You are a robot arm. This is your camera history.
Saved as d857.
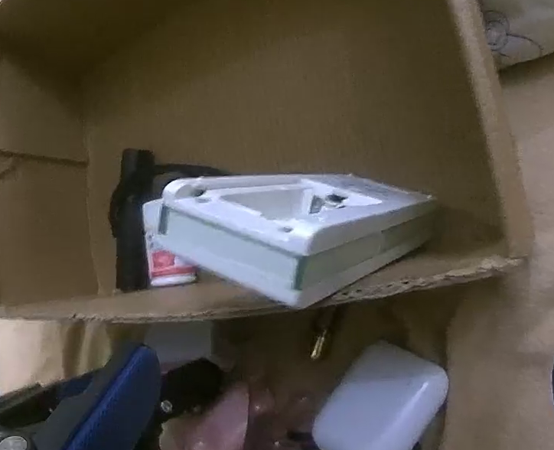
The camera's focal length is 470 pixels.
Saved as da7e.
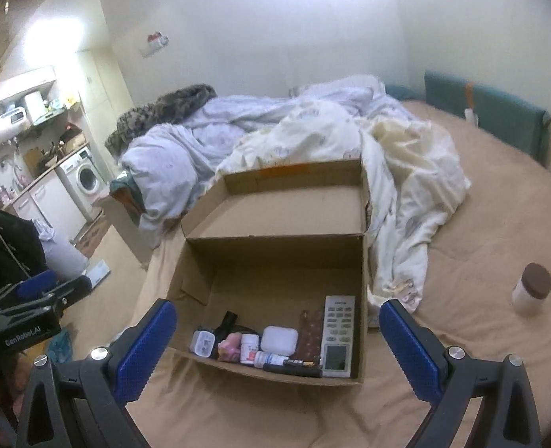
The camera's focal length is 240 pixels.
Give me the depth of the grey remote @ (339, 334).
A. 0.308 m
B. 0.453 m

A

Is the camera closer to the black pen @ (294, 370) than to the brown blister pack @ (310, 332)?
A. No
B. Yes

B

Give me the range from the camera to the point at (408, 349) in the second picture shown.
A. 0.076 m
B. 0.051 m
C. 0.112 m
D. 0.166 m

A

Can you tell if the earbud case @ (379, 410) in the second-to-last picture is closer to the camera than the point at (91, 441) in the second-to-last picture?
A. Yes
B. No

B

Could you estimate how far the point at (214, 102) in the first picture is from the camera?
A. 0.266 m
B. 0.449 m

A

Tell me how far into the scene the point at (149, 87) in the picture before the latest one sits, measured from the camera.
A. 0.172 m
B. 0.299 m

B

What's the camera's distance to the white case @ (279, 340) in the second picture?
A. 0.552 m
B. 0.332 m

B

